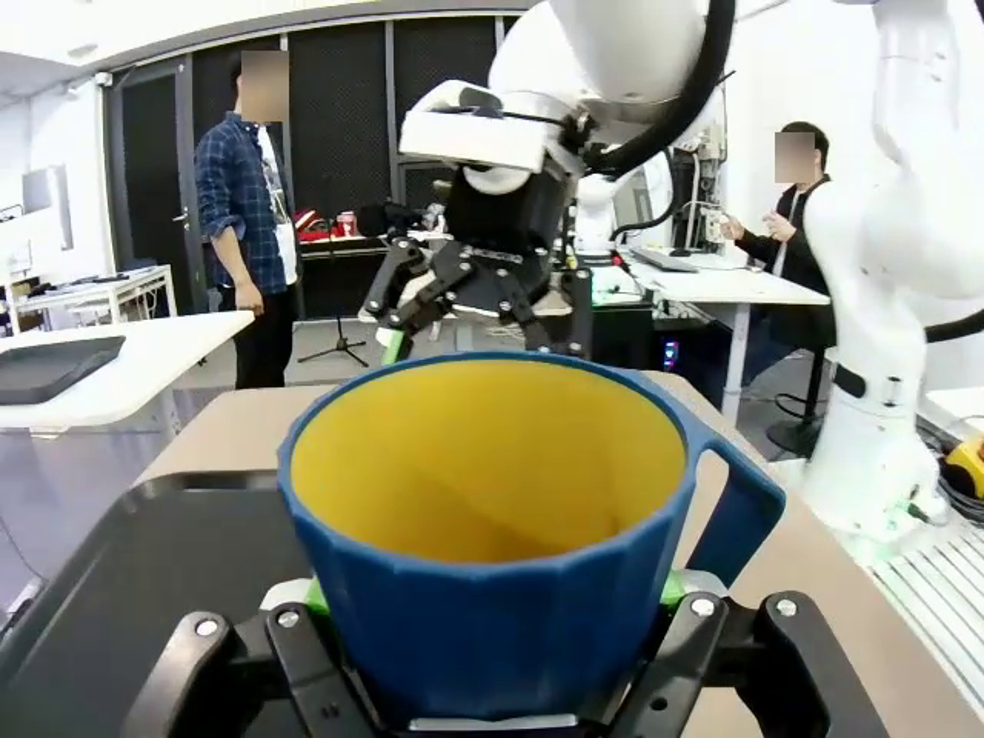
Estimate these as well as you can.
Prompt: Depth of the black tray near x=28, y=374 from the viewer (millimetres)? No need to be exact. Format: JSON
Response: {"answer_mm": 735}

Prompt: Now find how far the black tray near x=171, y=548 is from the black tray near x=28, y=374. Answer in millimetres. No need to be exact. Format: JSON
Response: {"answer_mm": 695}

